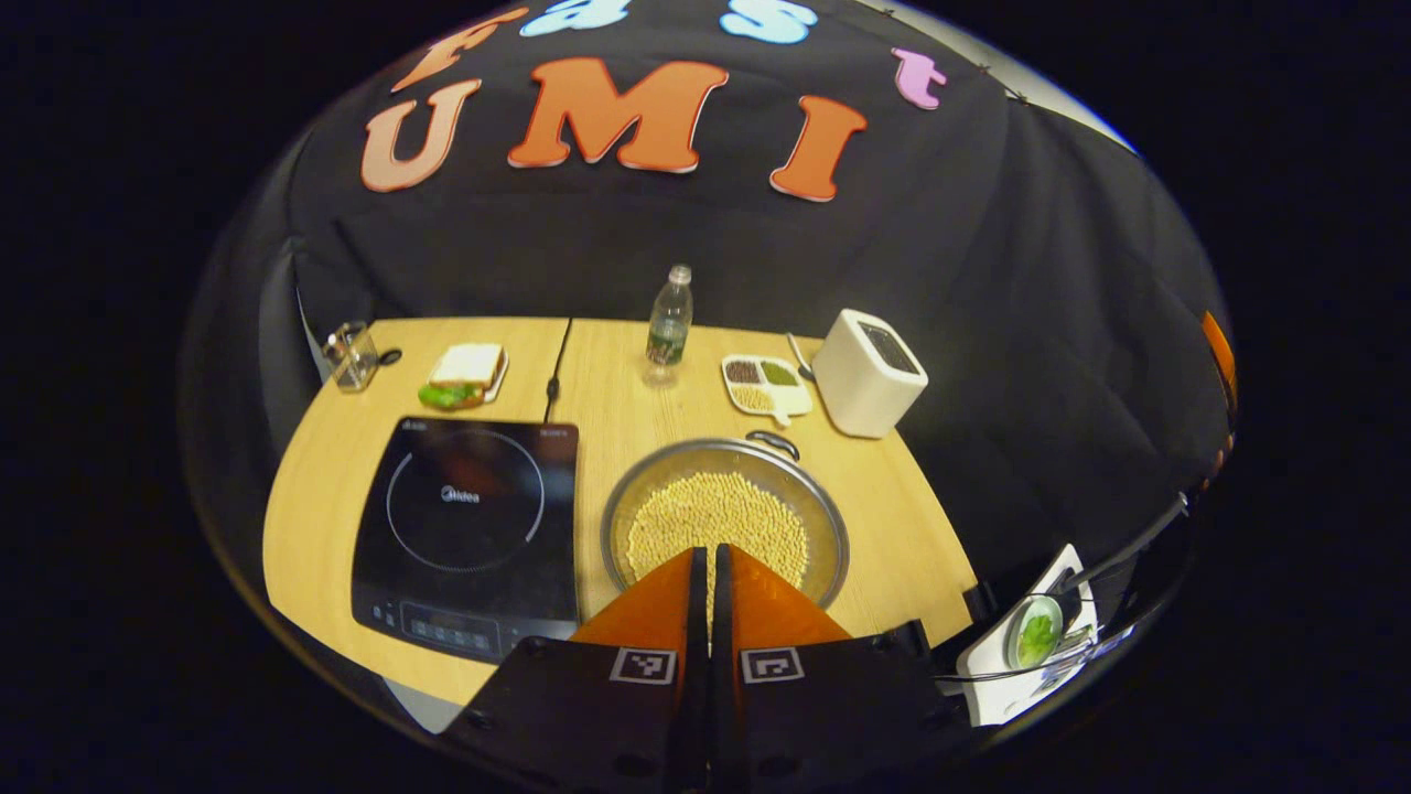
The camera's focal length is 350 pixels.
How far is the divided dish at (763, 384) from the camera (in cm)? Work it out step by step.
Physical span ≈ 17.2 cm
Edges: (723, 374), (812, 400)
Span in pixels = √((812 − 723)² + (400 − 374)²) = 93 px
Depth = focal length × physical span ÷ span in pixels = 350 × 17.2 ÷ 93 = 64.7 cm
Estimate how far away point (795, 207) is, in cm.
55.3
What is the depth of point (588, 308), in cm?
69.9
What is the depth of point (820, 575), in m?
0.33
